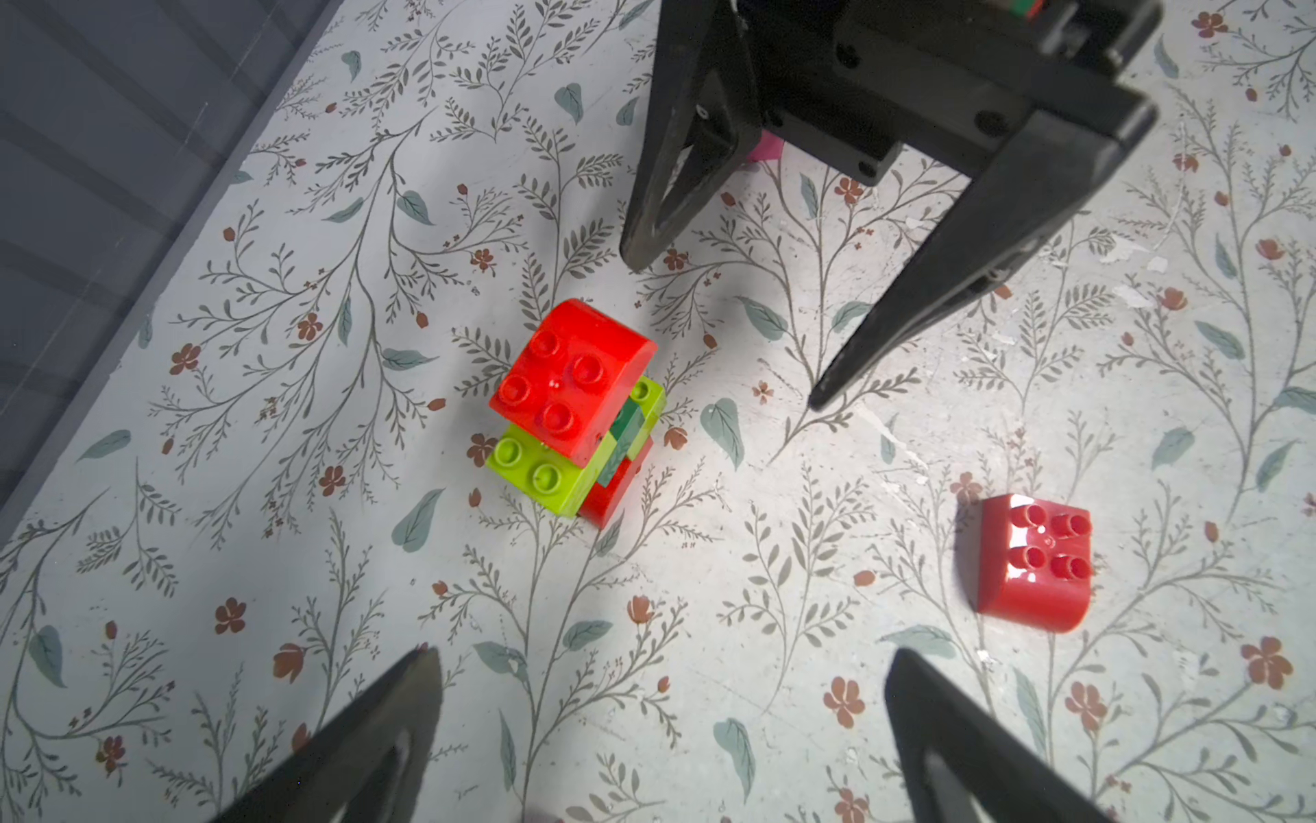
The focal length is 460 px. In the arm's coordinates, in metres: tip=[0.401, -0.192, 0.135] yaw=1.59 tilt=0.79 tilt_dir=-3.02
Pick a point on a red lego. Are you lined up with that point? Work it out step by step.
Red lego: pixel (573, 375)
Where the gripper would land if it went straight down: (685, 617)
Offset right in the picture ≈ -0.027 m
Offset up in the picture ≈ 0.072 m
Picture right, in the arm's axes = (cos(yaw), sin(yaw)) = (cos(1.59), sin(1.59)) = (-0.019, 1.000)
Picture up, in the arm's axes = (-sin(yaw), cos(yaw)) = (-1.000, -0.019)
Move = offset right × picture right + offset up × picture up = -0.027 × (-0.019, 1.000) + 0.072 × (-1.000, -0.019) = (-0.071, -0.028) m
Target = tip + move = (0.401, -0.192) + (-0.071, -0.028) = (0.330, -0.220) m
Length of the move = √((-0.071)² + (-0.028)²) = 0.076 m
Lined up (within 0.02 m)? 0.076 ≥ 0.02, so no
